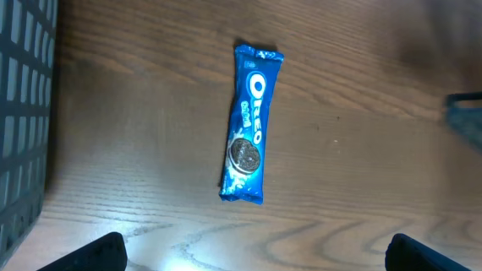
What lateral offset do the fingertips have to make up to be aligned with the Oreo packet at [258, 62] (cm)? Digits only. Use signs: + is right.

+0.5

How far ahead of the fingertips, along the gripper's axis, is the Oreo packet (cm)? Digits only.

28.6

